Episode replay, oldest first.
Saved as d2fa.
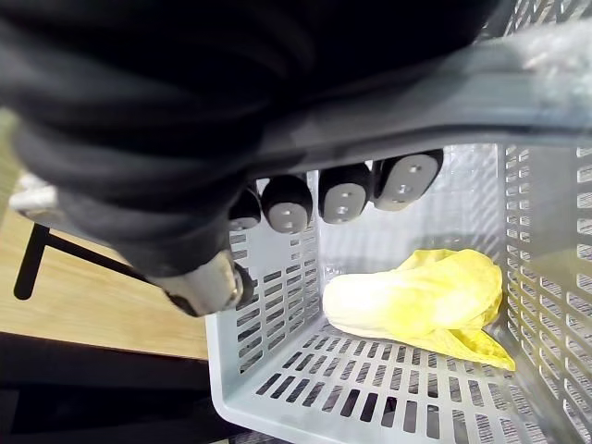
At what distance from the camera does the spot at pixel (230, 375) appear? 0.250 m.
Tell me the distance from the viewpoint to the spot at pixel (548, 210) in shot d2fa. 0.200 m.
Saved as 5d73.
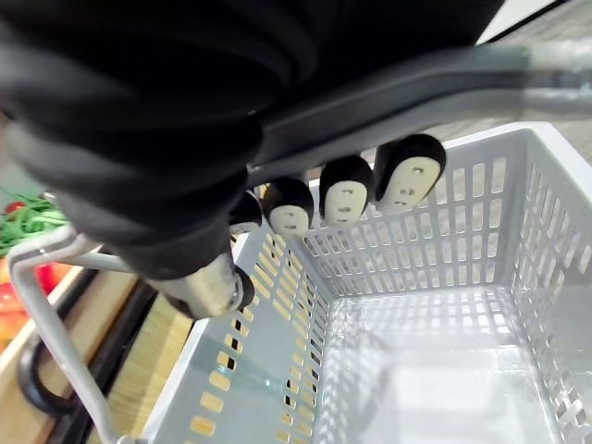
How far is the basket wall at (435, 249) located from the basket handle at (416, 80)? 0.285 m.
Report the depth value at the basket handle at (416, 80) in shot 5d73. 0.060 m.
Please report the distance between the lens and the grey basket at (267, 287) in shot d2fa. 0.293 m.
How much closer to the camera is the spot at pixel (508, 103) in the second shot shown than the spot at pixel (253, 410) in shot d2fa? 0.173 m.
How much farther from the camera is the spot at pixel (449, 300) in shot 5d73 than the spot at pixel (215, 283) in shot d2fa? 0.247 m.
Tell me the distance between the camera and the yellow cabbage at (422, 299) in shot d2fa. 0.294 m.
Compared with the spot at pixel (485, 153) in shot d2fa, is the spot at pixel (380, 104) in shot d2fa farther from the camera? No.
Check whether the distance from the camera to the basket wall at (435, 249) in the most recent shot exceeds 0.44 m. No.
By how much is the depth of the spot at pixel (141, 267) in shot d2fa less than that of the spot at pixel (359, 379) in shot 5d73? 0.250 m.
